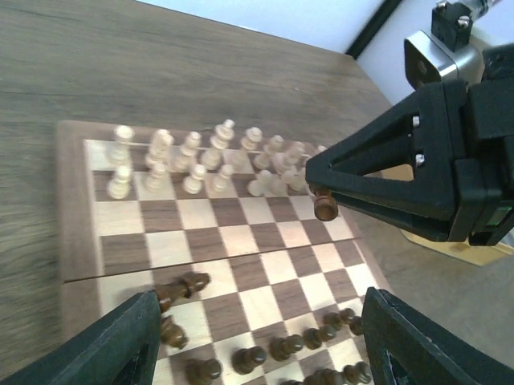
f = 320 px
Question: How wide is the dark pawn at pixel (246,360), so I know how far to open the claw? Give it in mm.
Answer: It's about 13 millimetres across.

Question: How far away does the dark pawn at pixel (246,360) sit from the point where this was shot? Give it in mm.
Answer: Estimated at 199 millimetres.

